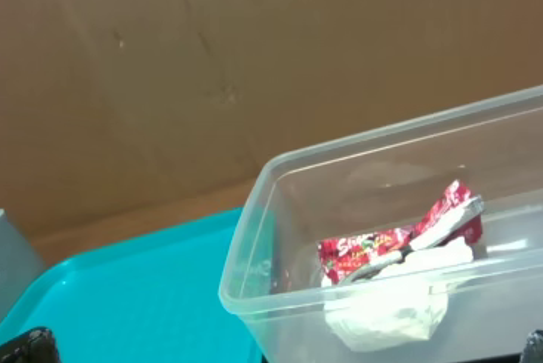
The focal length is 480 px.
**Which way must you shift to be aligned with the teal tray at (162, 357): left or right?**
left

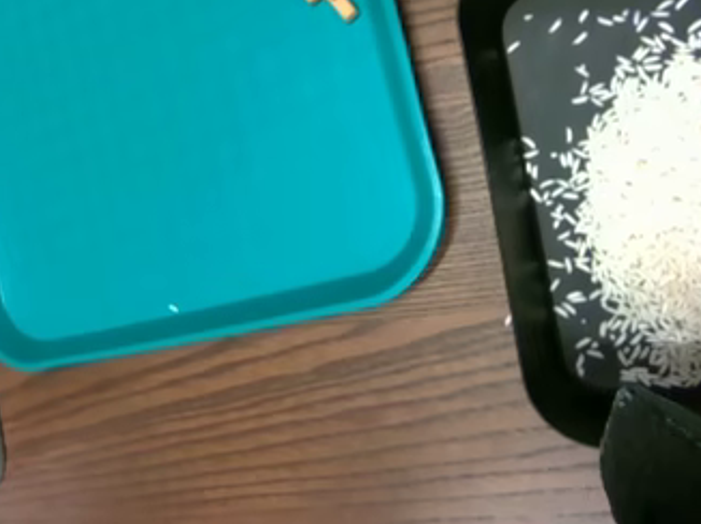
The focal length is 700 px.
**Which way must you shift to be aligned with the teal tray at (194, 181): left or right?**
left

